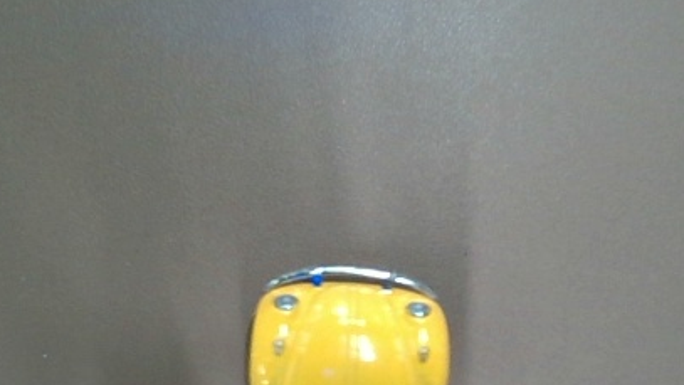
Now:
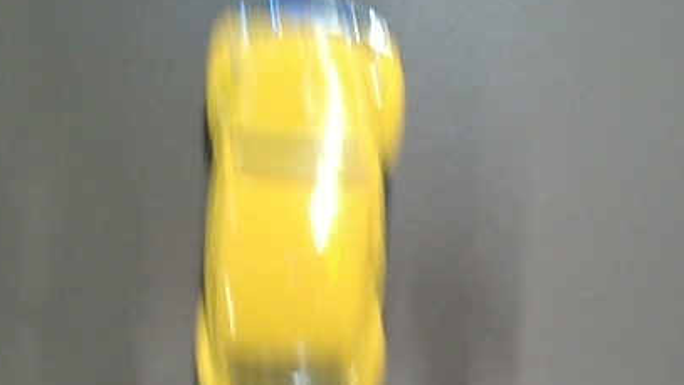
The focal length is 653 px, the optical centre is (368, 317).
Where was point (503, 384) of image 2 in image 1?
out of view
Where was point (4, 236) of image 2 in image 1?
out of view
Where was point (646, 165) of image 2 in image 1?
out of view
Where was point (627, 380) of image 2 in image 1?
out of view
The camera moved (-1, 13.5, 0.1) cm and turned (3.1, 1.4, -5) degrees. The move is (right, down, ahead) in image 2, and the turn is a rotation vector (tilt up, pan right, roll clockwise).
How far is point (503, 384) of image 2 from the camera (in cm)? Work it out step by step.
Match in image 1: out of view, so can't triangulate
Estimated depth ≈ 18.2 cm
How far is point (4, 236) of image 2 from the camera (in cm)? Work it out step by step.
Match in image 1: out of view, so can't triangulate
Estimated depth ≈ 16.7 cm
